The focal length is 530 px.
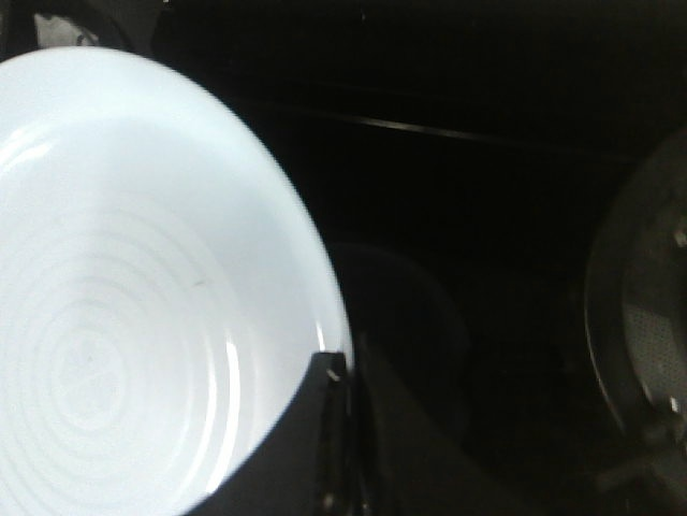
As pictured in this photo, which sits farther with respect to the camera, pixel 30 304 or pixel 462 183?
pixel 462 183

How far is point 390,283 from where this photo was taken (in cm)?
23.5

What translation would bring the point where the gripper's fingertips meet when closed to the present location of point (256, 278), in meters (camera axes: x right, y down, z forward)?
(-0.024, -0.024, 0.015)

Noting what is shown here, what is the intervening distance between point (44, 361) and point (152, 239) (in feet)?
0.150

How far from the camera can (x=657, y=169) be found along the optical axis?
0.660 feet

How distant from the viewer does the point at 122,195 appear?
0.143 meters

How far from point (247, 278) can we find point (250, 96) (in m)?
0.171

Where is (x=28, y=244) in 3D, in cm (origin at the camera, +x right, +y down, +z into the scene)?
(-8.6, 0.0, 14.7)

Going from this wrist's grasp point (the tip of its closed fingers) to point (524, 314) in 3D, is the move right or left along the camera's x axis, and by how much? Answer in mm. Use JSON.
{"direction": "right", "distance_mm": 72}

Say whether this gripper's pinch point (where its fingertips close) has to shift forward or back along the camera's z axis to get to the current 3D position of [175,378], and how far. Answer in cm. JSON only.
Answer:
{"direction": "forward", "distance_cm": 2.2}

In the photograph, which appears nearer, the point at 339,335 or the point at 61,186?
the point at 339,335

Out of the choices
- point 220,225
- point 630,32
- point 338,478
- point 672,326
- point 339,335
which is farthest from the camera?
point 630,32

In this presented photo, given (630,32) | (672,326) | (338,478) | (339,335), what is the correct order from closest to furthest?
(338,478)
(339,335)
(672,326)
(630,32)

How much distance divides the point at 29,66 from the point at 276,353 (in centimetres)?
9.5

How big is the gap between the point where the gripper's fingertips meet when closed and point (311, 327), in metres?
0.017

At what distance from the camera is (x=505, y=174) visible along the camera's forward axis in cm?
23.0

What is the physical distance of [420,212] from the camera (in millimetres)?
238

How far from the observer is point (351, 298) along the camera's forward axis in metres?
0.239

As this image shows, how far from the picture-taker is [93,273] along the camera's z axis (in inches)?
5.65

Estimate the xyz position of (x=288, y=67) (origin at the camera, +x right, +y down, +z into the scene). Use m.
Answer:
(-0.027, -0.092, 0.275)

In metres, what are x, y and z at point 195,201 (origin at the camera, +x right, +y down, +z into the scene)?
(-0.037, -0.011, 0.136)

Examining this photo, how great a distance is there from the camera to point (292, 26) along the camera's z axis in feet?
0.915

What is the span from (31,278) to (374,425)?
4.41 inches

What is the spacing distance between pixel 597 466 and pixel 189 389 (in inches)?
6.02

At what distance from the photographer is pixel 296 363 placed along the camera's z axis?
0.126 metres

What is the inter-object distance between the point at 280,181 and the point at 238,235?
0.062 feet

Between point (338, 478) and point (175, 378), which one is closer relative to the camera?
point (338, 478)
